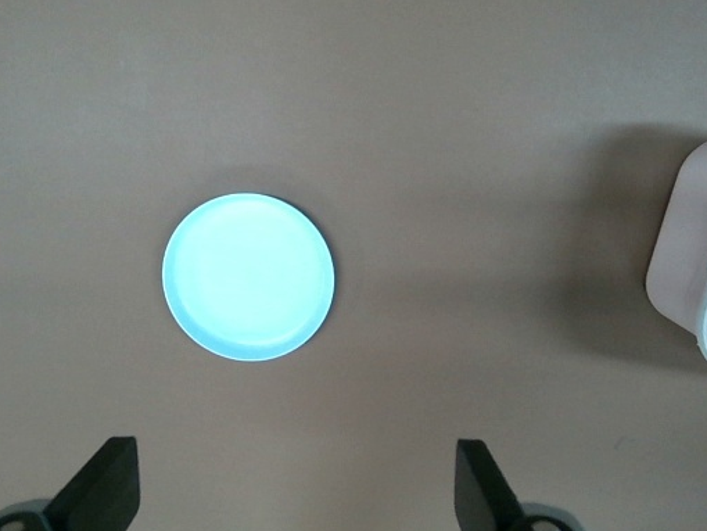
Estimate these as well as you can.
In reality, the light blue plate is 0.185 meters wide.
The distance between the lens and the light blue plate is 0.589 meters.
